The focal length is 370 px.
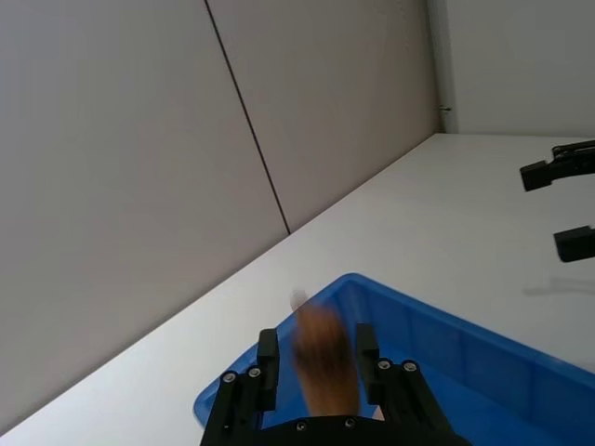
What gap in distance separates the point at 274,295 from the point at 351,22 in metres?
0.44

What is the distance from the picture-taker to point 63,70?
0.37 meters

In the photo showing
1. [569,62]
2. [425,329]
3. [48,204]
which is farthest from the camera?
[569,62]

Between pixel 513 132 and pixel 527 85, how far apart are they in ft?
0.29

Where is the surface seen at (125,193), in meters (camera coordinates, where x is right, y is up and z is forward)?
(-0.204, 0.028, 0.428)

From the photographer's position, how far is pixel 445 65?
0.70m

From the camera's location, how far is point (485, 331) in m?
0.25

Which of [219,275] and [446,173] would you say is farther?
[446,173]

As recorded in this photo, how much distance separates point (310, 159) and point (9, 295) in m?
0.42

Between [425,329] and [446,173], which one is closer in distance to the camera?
[425,329]

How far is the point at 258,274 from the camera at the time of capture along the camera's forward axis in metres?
0.50

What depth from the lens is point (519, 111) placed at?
646 millimetres

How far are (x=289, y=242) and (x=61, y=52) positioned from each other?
35.4 cm

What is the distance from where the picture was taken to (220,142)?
1.614ft

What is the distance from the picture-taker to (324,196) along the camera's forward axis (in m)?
0.63

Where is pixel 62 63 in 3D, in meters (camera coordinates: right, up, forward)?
(-0.239, 0.156, 0.366)

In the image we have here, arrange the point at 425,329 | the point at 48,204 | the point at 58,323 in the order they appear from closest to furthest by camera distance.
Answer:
1. the point at 425,329
2. the point at 48,204
3. the point at 58,323

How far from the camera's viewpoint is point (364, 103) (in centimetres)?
64.1

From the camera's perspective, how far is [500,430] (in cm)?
25.4

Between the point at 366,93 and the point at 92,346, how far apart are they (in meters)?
0.56

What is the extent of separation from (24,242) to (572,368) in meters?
0.48

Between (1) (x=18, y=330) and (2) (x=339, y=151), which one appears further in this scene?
(2) (x=339, y=151)

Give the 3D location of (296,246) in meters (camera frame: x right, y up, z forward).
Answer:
(-0.005, -0.043, 0.536)
